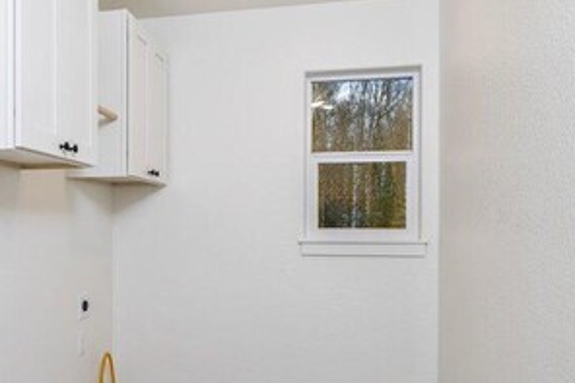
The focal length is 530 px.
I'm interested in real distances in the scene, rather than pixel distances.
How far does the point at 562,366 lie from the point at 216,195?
1993mm

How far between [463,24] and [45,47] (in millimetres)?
1732

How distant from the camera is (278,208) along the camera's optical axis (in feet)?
9.95

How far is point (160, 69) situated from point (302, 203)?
1089 mm

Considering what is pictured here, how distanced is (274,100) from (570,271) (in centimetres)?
196

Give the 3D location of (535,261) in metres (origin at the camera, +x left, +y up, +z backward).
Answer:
(-0.66, -0.20, -1.62)

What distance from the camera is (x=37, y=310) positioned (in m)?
2.12

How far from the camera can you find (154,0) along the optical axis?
9.48 ft

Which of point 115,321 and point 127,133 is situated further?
point 115,321

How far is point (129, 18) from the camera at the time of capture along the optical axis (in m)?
2.51

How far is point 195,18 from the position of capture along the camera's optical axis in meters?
3.12

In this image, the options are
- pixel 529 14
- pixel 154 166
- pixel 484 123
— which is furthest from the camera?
pixel 154 166

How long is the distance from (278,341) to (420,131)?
53.9 inches

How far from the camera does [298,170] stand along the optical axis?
9.99 feet

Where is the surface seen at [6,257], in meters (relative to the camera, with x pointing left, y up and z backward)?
(1.09, -0.25, -1.90)

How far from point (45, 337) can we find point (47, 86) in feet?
3.79

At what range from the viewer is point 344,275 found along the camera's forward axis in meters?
2.99

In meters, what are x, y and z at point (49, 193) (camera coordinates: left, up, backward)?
(1.08, -0.01, -2.27)

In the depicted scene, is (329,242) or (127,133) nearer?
(127,133)

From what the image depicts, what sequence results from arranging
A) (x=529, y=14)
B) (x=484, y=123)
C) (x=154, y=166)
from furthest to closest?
(x=154, y=166) > (x=484, y=123) > (x=529, y=14)

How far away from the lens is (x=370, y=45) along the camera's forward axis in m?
3.07

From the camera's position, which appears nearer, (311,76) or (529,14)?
(529,14)

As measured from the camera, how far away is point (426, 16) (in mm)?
3043
